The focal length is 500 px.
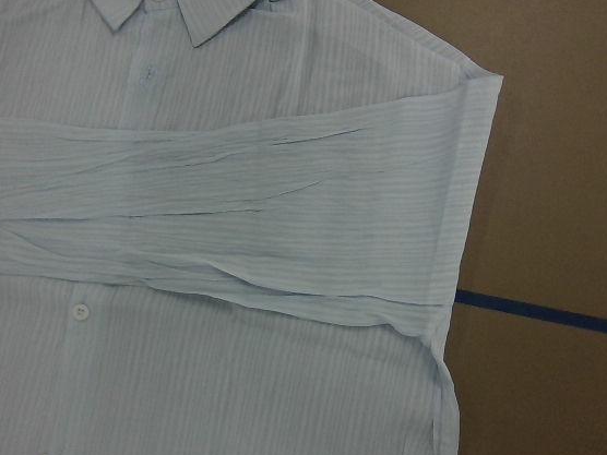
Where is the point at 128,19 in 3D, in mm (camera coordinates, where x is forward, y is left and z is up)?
(405, 140, 167)

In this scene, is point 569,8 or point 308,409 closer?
point 308,409

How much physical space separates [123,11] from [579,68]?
1.181 feet

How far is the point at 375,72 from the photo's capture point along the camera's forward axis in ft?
1.281

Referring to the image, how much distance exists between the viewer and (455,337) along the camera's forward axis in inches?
14.39

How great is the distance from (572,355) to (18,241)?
1.368 ft

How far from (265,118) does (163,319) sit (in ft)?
0.556

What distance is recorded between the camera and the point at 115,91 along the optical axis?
0.399 m

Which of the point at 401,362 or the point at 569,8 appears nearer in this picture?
the point at 401,362

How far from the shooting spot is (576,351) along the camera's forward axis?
36.0 cm

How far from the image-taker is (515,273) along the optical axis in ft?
1.211

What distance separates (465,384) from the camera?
0.361 meters

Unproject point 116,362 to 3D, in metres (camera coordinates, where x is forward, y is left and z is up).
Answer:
(0.374, 0.137, -0.099)

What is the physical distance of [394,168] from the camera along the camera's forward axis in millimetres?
379

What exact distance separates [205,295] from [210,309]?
1.1 cm

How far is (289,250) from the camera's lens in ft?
1.229

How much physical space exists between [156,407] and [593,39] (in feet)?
1.422

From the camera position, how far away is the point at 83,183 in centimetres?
38.8

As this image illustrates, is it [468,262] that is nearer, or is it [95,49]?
[468,262]

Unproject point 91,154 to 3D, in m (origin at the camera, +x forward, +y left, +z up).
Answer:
(0.391, 0.163, 0.056)
